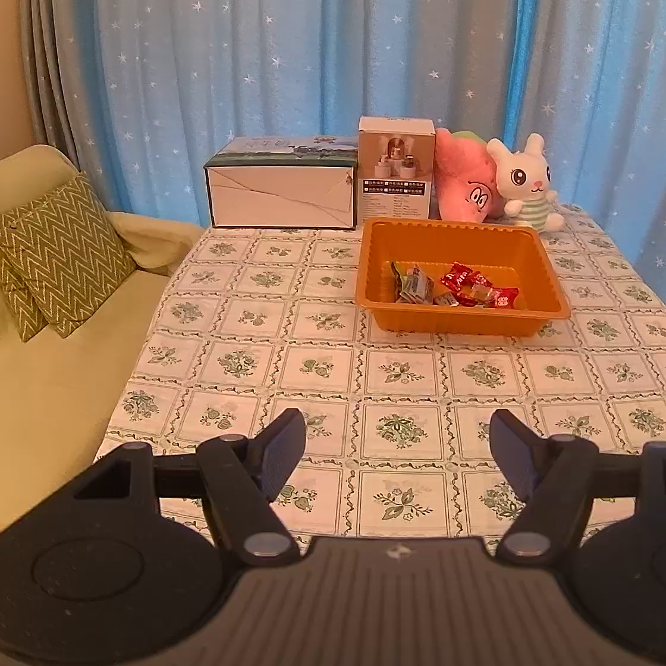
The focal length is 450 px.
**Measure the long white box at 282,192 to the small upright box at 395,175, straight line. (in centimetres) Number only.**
20.3

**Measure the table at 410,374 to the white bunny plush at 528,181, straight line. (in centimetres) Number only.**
43.5

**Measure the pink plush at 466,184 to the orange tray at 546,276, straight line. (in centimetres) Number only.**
27.1

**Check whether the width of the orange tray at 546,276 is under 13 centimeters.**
no

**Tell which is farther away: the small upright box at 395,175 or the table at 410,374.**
small upright box

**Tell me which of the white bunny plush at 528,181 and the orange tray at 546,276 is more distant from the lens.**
white bunny plush

